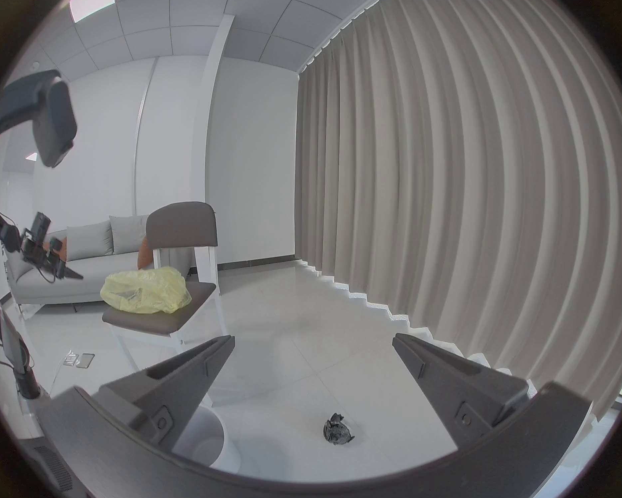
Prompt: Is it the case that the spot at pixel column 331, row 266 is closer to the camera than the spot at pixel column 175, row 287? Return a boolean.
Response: False

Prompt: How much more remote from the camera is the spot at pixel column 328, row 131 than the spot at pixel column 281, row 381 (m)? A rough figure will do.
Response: Something like 0.9 meters.

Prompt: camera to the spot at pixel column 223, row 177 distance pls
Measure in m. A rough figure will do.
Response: That's 1.9 meters.

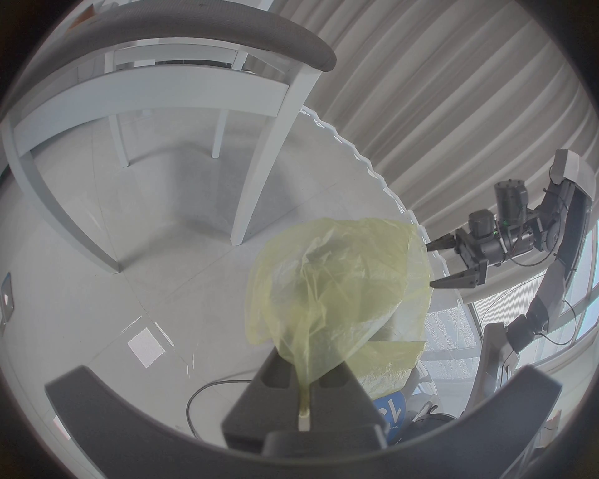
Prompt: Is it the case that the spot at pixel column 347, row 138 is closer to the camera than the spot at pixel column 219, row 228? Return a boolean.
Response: False

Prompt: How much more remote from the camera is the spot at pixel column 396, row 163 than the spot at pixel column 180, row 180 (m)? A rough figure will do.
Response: Something like 0.6 meters.

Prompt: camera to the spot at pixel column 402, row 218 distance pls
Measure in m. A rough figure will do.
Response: That's 1.1 meters.

